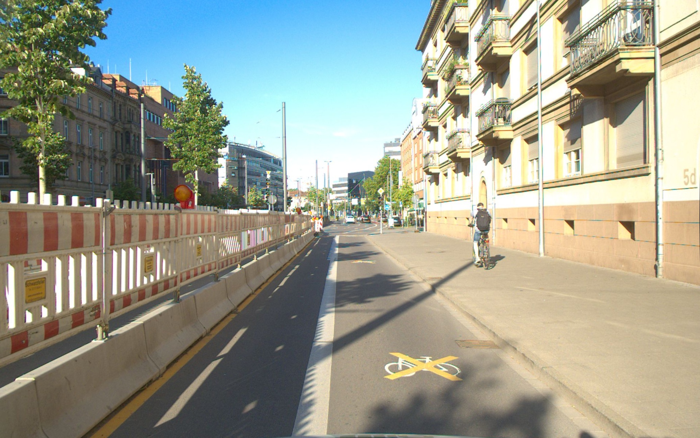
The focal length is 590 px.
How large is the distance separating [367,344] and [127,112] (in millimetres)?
77709

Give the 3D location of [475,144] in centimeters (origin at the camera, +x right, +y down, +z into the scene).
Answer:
(619, -351, 3053)

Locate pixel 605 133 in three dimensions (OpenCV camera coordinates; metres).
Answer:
(6.46, -2.01, 15.26)

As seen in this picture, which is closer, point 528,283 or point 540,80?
point 528,283

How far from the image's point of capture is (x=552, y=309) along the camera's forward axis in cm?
914

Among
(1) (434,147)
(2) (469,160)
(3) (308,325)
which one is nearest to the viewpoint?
(3) (308,325)

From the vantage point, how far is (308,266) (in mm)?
18068

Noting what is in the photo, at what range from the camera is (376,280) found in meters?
14.3

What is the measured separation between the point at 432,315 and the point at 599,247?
8.25 m

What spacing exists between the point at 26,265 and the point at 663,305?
28.6 ft

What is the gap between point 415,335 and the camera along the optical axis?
7.79m

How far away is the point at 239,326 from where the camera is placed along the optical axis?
8401mm

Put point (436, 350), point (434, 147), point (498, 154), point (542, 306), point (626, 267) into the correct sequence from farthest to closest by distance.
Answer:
point (434, 147), point (498, 154), point (626, 267), point (542, 306), point (436, 350)

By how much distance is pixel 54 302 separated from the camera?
3971 mm

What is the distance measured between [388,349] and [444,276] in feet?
25.3

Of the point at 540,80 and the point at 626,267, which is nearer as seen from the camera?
the point at 626,267

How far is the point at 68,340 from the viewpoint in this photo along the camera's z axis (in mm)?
4128

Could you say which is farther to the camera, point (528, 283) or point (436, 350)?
point (528, 283)

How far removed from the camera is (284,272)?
16.1 metres

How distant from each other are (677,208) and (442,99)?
98.1 feet

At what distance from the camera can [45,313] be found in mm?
3845

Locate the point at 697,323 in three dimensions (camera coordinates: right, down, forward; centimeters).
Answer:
(444, 133, 765)

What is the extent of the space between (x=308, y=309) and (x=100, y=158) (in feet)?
220
